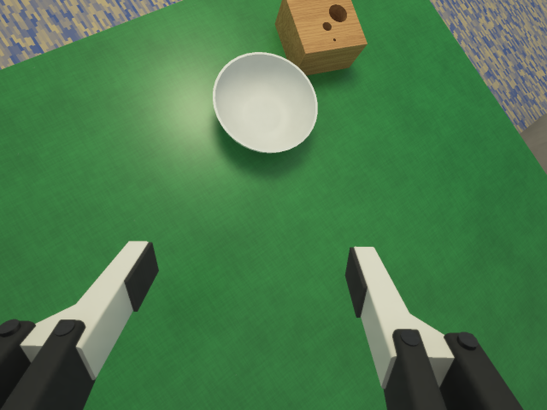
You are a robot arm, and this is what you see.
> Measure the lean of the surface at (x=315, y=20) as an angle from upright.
90°.
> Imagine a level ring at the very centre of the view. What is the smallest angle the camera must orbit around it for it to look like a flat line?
74°.
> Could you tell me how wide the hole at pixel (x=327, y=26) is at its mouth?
1.3 centimetres.
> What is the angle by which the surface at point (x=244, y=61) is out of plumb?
19°.
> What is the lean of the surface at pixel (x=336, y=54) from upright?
0°.
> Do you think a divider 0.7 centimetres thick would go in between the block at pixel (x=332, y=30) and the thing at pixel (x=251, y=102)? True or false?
True.
